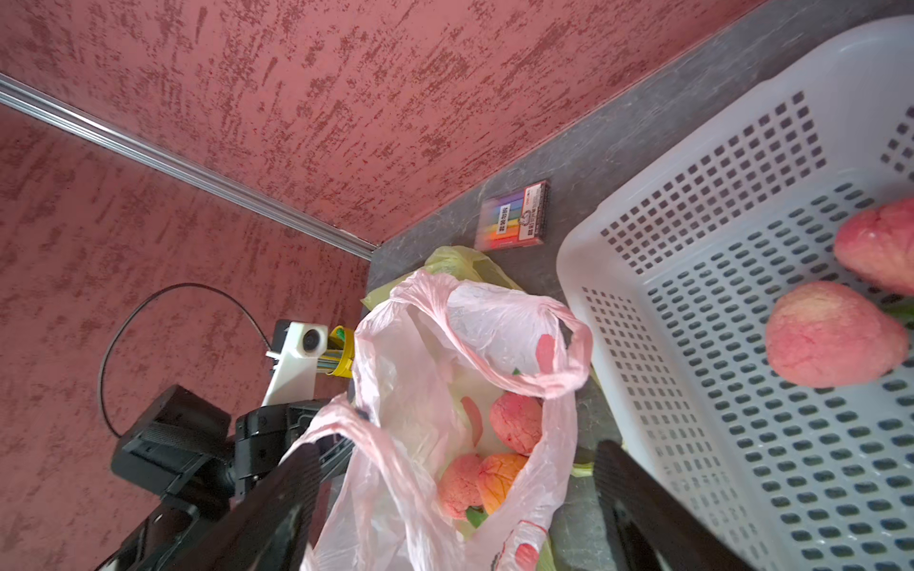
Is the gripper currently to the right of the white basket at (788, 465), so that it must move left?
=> no
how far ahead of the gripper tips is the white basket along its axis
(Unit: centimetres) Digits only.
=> 9.9
